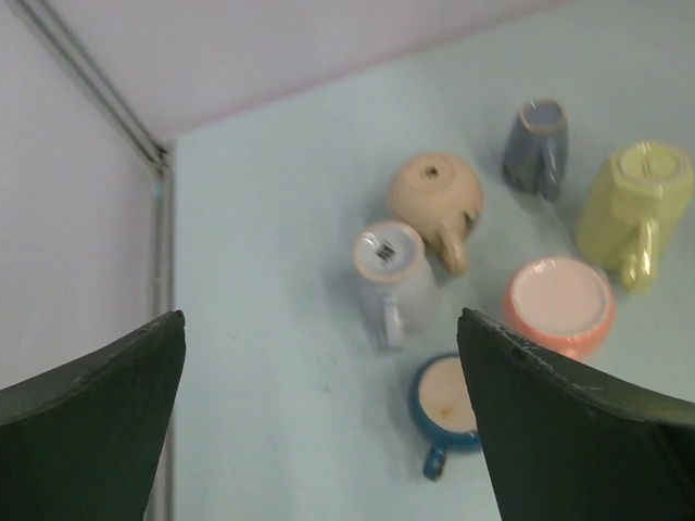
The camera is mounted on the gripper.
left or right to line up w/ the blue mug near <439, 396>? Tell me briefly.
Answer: Right, that's it.
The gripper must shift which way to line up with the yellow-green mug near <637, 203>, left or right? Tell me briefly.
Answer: Right for the yellow-green mug near <637, 203>.
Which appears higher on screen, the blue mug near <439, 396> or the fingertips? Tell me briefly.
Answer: In the camera image, the fingertips appear higher than the blue mug near <439, 396>.
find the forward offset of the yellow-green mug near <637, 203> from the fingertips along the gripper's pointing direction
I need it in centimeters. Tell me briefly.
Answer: Roughly 20.2 cm.
